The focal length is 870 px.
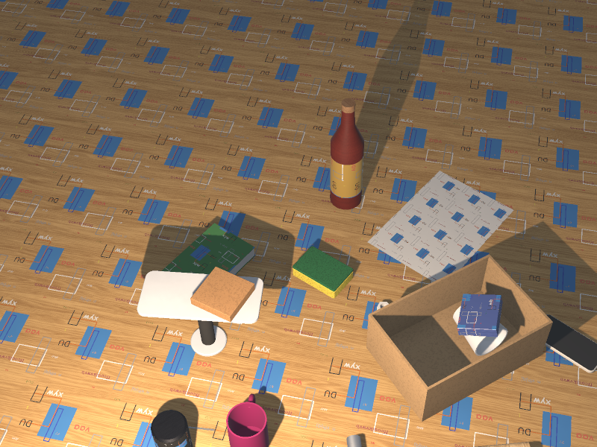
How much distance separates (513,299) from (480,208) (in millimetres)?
335

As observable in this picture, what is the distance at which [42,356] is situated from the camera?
1824 millimetres

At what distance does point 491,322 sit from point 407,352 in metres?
0.191

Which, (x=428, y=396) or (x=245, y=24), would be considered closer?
(x=428, y=396)

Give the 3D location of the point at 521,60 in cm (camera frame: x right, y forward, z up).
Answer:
(62.2, 243.6, 45.5)

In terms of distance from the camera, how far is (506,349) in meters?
1.682

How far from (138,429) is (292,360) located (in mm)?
339

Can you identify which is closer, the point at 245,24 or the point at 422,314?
the point at 422,314

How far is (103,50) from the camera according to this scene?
2507 millimetres

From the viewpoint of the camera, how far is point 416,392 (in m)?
1.668

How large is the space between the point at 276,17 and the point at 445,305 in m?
1.137

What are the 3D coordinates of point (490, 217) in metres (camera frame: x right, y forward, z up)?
(0.452, 2.054, 0.015)

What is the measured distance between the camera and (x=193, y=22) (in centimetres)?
258.6

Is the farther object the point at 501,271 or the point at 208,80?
the point at 208,80

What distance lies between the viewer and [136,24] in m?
2.585

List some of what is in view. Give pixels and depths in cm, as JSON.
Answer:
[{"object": "phone", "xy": [572, 346], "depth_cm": 180.4}]

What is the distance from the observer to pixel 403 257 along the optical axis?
6.493 ft

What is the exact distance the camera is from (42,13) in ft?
8.644
